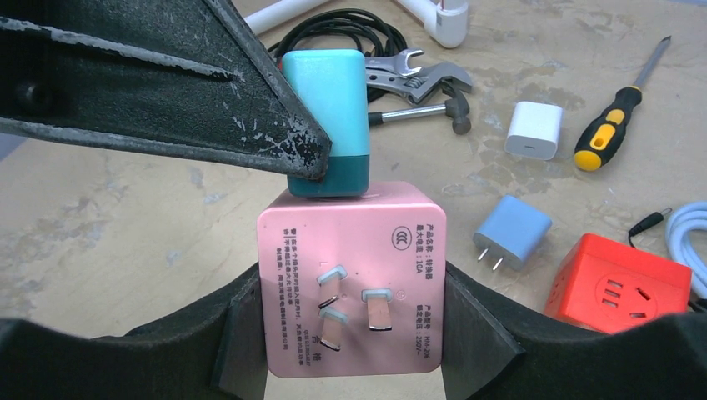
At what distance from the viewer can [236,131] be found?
0.097 metres

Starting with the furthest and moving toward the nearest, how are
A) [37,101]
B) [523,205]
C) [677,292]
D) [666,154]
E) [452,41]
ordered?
[452,41] → [666,154] → [523,205] → [677,292] → [37,101]

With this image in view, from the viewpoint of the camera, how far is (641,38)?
1.231 ft

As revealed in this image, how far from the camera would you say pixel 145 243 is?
0.361 meters

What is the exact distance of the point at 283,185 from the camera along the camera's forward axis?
36.6 cm

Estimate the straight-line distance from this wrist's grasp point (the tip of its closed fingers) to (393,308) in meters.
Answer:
0.036

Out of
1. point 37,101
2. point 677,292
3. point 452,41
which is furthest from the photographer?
point 452,41

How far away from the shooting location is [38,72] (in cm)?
8.5

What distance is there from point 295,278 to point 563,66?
0.390 meters

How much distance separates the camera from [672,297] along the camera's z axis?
200 mm

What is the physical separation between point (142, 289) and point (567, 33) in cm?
51.5

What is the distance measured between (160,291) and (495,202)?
1.024 ft

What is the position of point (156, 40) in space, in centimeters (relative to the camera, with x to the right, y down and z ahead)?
(-5.0, -4.1, 8.9)

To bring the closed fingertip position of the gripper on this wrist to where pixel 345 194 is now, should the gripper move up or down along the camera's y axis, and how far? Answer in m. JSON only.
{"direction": "up", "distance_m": 0.030}

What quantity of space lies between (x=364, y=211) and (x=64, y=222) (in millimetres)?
435

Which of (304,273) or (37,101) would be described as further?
(304,273)

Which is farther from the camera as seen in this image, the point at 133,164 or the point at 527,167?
the point at 133,164

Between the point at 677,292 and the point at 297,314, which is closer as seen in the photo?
the point at 297,314

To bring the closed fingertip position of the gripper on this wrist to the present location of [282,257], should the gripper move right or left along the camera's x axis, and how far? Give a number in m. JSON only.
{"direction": "left", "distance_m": 0.023}

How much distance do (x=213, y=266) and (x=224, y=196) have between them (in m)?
0.076

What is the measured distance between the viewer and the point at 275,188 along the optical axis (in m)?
0.365

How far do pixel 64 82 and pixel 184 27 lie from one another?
32mm

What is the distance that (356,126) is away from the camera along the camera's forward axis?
0.356ft

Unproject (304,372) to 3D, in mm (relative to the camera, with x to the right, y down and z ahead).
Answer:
(-18, 54, 116)

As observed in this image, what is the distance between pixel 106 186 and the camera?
412 millimetres

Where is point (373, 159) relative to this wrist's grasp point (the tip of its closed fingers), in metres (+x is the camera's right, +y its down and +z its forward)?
(0.015, -0.072, 0.213)

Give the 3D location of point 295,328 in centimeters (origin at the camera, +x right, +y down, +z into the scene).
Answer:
(-2.1, 3.9, 11.5)
